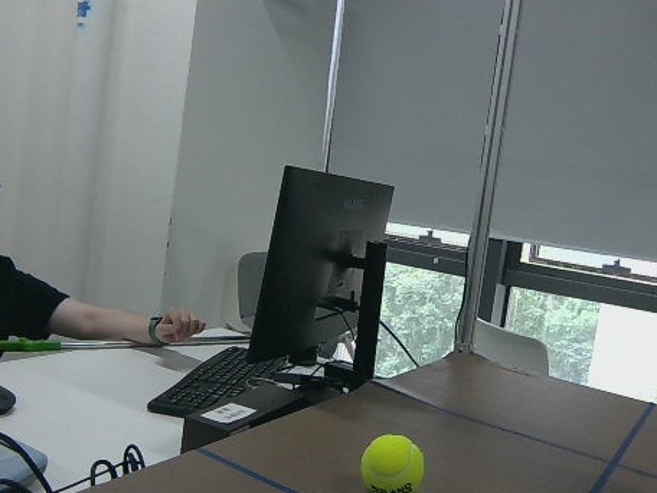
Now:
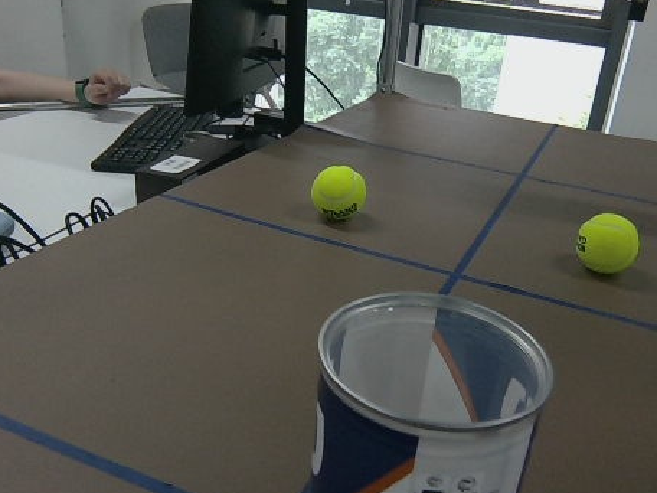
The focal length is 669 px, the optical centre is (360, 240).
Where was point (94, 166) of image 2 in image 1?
[150, 406]
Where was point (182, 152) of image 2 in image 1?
[240, 399]
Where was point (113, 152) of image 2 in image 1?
[173, 392]
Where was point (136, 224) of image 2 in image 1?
[158, 482]
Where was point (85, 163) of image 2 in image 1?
[143, 402]
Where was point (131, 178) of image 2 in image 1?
[180, 423]
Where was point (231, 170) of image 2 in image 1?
[281, 427]
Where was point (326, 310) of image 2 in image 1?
out of view
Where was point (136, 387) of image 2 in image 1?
out of view
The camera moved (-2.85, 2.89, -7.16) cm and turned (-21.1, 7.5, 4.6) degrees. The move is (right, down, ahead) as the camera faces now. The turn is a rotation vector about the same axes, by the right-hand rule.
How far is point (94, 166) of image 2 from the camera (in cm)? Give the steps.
Same point in image 1: (150, 406)
Lens distortion: small
Without the rotation = (150, 406) rotated by (21.1, -7.5, -4.6) degrees = (60, 178)
Parallax in x = 60 − 94 = -34 px
Pixels from centre = 60 − 360 = -300 px
Depth = (focal length × move right − pixels from centre × move ahead) ÷ parallax = (669 × (-2.85) − (-300) × (-7.16)) ÷ (-34) = (-1906.65 − 2148) ÷ (-34) = -4054.65 ÷ (-34) = 119.3 cm
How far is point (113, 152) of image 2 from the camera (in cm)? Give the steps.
Same point in image 1: (173, 392)
Lens distortion: small
Without the rotation = (173, 392) rotated by (21.1, -7.5, -4.6) degrees = (82, 162)
Parallax in x = 82 − 113 = -31 px
Pixels from centre = 82 − 360 = -278 px
Depth = (focal length × move right − pixels from centre × move ahead) ÷ parallax = (669 × (-2.85) − (-278) × (-7.16)) ÷ (-31) = (-1906.65 − 1990.48) ÷ (-31) = -3897.13 ÷ (-31) = 125.7 cm
